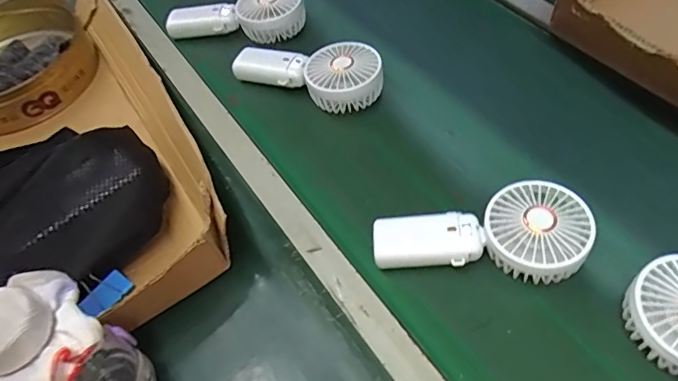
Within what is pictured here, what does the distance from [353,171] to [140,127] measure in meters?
0.24

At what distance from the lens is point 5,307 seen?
27.5 centimetres

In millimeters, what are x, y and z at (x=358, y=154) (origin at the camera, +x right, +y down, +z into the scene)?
(23, -41, 565)

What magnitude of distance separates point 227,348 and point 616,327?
31.4 cm

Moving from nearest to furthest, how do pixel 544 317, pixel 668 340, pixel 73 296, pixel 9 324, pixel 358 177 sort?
pixel 9 324 < pixel 73 296 < pixel 668 340 < pixel 544 317 < pixel 358 177

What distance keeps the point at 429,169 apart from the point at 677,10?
0.39 metres

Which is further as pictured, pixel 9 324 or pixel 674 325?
pixel 674 325

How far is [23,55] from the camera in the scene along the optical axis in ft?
1.94

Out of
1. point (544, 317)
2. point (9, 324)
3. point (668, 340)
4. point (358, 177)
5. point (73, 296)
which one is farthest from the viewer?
point (358, 177)

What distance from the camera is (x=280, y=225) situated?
1.527 ft

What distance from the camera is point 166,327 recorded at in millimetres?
421

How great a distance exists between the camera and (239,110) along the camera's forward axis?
607 millimetres

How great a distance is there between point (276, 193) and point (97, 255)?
0.546ft

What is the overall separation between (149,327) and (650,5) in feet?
2.20

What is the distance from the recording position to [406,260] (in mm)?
424

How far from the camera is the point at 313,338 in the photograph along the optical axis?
0.40 meters

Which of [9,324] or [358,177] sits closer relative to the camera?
[9,324]

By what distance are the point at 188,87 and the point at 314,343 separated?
39.3cm

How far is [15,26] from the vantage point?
0.64 metres

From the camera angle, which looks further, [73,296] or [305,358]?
[305,358]

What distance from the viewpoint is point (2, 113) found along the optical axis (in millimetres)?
545

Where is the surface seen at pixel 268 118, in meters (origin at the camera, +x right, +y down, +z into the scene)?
(-0.085, -0.087, 0.597)

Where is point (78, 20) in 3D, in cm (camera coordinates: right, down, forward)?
(-34.1, -22.3, 66.4)
